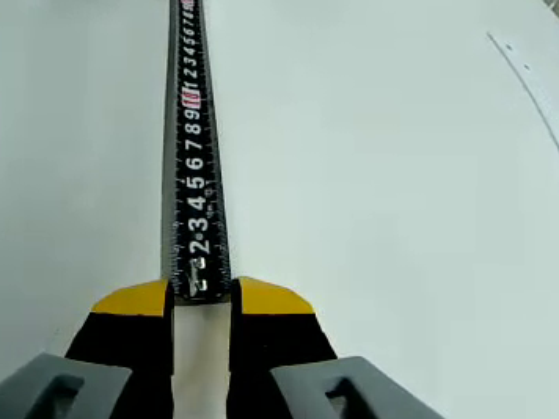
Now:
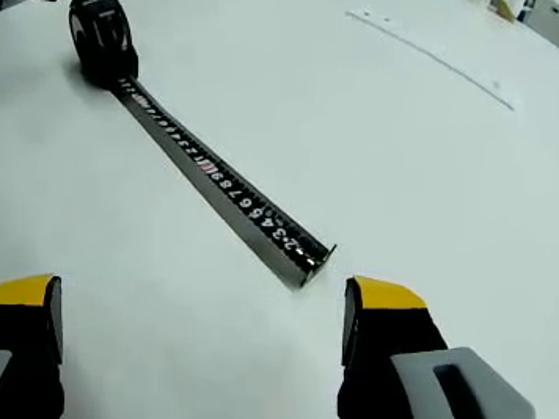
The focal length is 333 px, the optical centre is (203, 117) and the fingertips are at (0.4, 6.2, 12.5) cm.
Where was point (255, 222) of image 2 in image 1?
[183, 192]
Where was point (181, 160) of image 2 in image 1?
[172, 78]
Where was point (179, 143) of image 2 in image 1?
[185, 59]
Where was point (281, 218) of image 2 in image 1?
[215, 207]
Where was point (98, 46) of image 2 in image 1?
out of view
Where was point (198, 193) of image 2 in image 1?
[163, 121]
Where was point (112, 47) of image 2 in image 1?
out of view
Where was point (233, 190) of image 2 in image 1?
[194, 140]
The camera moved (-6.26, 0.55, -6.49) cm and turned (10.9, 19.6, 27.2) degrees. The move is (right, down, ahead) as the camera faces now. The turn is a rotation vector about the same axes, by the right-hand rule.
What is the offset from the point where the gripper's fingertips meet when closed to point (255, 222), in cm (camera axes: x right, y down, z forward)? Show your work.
Match in image 1: (183, 192)
Lens distortion: small
With the camera's turn undone = (183, 192) rotated by (-10.9, -19.6, -27.2) degrees = (120, 298)
Disparity in x = 120 - 255 = -135 px
Pixels from centre = 120 - 203 = -83 px
Depth = (focal length × move right - pixels from centre × move ahead) / disparity = (333 × (-6.26) - (-83) × (-6.49)) / (-135) = (-2084.58 - 538.67) / (-135) = -2623.25 / (-135) = 19.4 cm
Right of the camera ≈ 3.2 cm
Down from the camera ≈ 6.3 cm
From the fingertips = (right, down, depth) - fingertips = (3.2, 6.3, 19.4) - (0.4, 6.2, 12.5) = (2.8, 0.1, 6.9) cm
Between the fingers? no
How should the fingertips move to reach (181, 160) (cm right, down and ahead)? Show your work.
Match in image 1: (172, 78)
Lens distortion: small
With the camera's turn undone = (172, 78) rotated by (-10.9, -19.6, -27.2) degrees = (52, 188)
Disparity in x = 52 - 181 = -129 px
Pixels from centre = 52 - 203 = -151 px
Depth = (focal length × move right - pixels from centre × move ahead) / disparity = (333 × (-6.26) - (-151) × (-6.49)) / (-129) = (-2084.58 - 979.99) / (-129) = -3064.57 / (-129) = 23.8 cm
Right of the camera = (x - centre x) × depth / focal length = (181 - 203) × 23.8 / 333 = -1.6 cm
Down from the camera = (y - centre y) × depth / focal length = (160 - 117) × 23.8 / 333 = 3.1 cm
From the fingertips = (right, down, depth) - fingertips = (-1.6, 3.1, 23.8) - (0.4, 6.2, 12.5) = (-2.0, -3.1, 11.3) cm
Between the fingers? no
